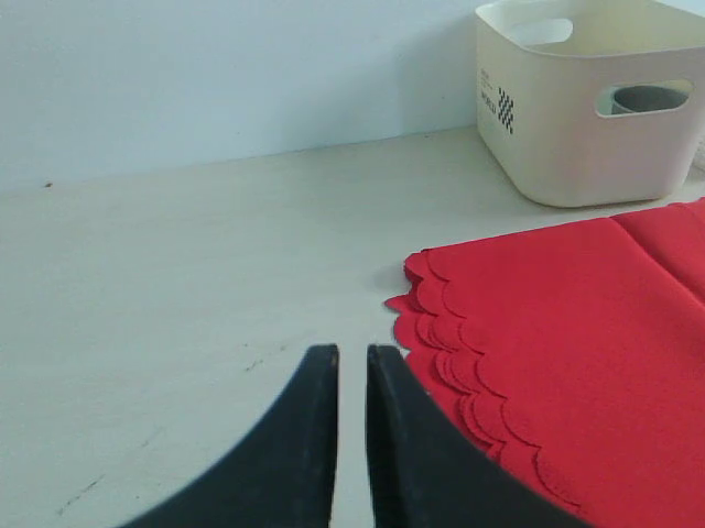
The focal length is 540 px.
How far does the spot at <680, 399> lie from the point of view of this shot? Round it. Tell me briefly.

31 cm or so.

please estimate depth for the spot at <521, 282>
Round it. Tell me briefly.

Maybe 41 cm.

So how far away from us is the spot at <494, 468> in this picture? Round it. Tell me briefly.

It's roughly 7 cm from the lens.

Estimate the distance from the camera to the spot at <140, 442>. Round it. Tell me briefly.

33 cm, roughly.

